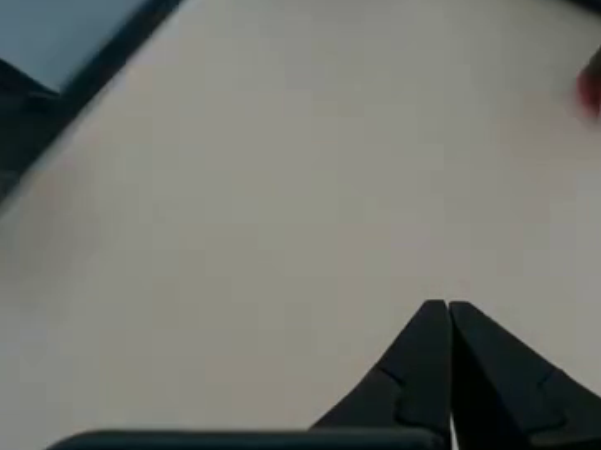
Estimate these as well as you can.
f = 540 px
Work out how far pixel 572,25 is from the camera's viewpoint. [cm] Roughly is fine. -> 47 centimeters.
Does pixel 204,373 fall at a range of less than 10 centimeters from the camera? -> No.
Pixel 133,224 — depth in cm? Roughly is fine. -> 31 centimeters.
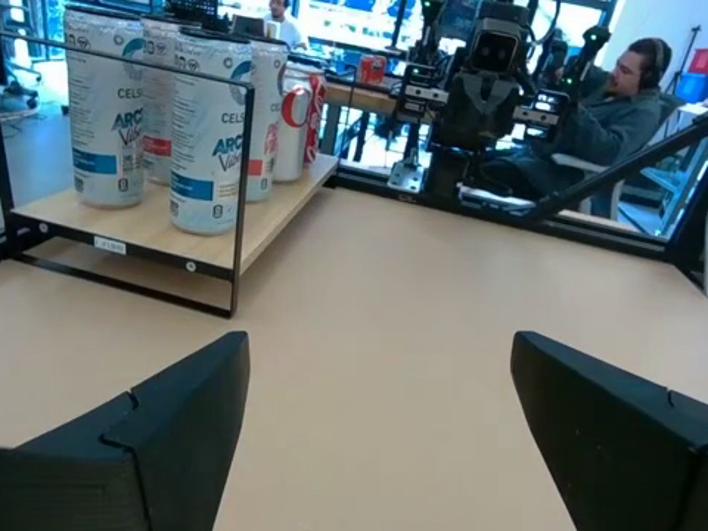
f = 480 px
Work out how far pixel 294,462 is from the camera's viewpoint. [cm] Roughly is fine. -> 30 centimeters.
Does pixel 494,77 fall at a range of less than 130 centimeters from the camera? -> Yes.
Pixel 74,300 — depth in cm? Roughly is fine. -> 39 centimeters.
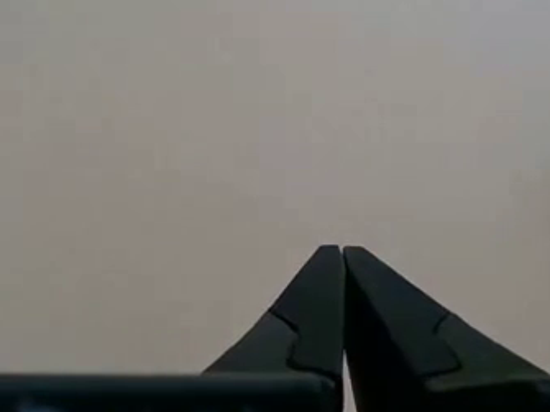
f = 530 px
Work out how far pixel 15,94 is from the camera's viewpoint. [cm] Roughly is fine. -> 20 centimeters.
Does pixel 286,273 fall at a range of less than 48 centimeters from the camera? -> Yes.
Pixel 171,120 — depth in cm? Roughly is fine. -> 22 centimeters.
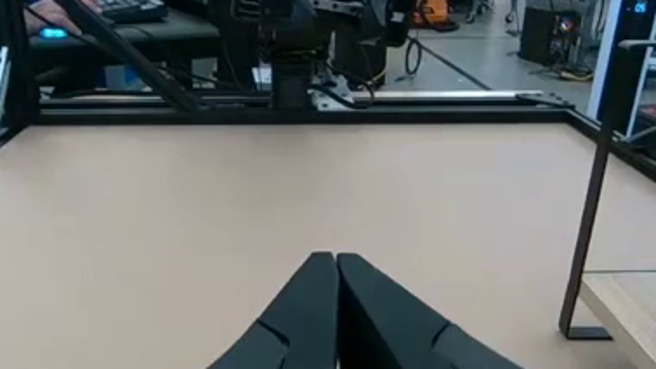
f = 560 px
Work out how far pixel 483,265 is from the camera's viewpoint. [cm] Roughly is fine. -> 46 centimeters.
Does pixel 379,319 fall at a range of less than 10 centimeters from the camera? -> Yes.
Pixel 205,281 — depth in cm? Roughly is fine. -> 43 centimeters.
